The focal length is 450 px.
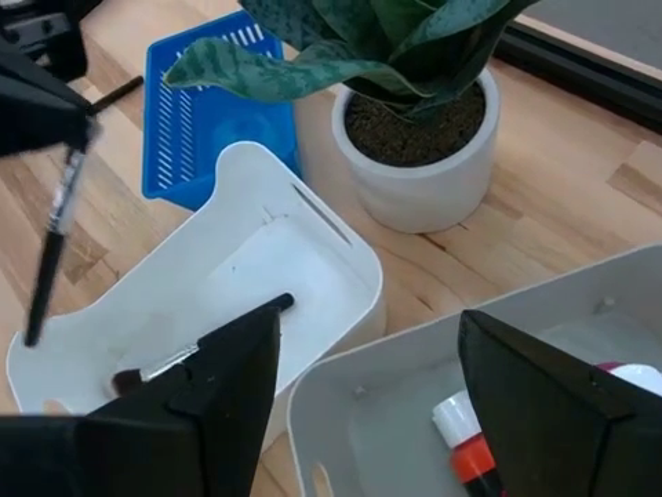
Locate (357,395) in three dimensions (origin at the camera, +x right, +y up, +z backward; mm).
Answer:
(16, -87, -266)

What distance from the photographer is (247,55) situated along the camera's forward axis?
0.128m

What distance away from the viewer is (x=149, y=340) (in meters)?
0.322

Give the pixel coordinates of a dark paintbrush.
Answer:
[51, 242]

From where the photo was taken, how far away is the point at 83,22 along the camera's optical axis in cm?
51.5

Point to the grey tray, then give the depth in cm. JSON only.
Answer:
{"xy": [659, 276], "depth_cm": 20.6}

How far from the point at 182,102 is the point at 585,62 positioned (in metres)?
0.313

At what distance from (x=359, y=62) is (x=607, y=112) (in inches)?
9.57

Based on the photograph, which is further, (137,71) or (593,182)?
(137,71)

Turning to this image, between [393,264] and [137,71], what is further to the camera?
[137,71]

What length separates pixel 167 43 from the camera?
0.367 m

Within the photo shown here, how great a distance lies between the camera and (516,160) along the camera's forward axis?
1.009 ft

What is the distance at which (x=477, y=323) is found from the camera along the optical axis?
0.096 meters

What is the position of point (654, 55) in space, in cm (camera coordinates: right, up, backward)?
(91.0, 54.1, -125.8)

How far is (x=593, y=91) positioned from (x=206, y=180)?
0.268 metres

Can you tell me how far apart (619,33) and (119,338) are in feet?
5.164

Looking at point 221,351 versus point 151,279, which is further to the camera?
point 151,279

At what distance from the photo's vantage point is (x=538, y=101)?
1.053ft

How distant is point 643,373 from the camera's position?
15.2cm
